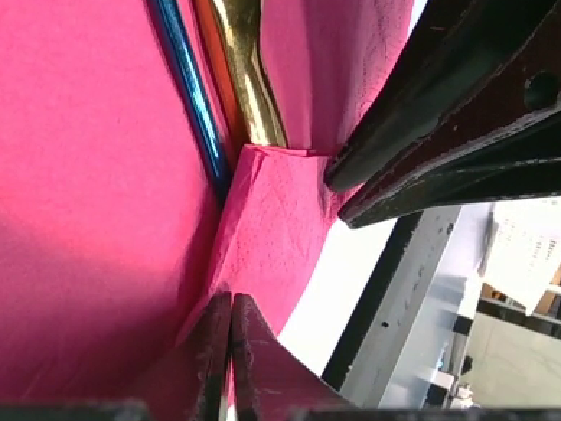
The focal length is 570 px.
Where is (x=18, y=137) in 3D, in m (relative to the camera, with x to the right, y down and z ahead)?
(-0.037, -0.010, 0.077)

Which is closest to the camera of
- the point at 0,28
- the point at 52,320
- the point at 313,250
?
the point at 0,28

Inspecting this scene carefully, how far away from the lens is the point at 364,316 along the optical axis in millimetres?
332

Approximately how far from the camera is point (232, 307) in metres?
0.13

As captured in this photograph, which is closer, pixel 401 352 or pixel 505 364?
pixel 401 352

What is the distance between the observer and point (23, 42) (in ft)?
0.24

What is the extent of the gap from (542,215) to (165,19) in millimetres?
851

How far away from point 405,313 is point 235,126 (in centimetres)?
31.9

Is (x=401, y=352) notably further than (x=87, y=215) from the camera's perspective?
Yes

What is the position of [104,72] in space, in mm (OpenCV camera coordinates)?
(-28, -22, 89)

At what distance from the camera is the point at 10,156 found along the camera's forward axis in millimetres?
77

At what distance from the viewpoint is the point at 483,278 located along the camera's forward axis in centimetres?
108.1

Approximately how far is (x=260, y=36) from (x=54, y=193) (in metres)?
0.07

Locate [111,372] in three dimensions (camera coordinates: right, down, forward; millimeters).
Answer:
(-35, 33, 112)

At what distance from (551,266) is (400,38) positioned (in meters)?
0.79

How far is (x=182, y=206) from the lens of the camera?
0.12m

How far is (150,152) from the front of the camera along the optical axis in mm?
106

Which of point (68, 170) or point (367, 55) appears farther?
point (367, 55)

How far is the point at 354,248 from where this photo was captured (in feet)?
0.86

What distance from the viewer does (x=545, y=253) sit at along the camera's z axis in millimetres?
889

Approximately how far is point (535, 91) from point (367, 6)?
73mm

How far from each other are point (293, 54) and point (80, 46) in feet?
0.25

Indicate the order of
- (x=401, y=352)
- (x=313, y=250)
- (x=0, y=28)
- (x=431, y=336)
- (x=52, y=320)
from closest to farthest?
1. (x=0, y=28)
2. (x=52, y=320)
3. (x=313, y=250)
4. (x=401, y=352)
5. (x=431, y=336)
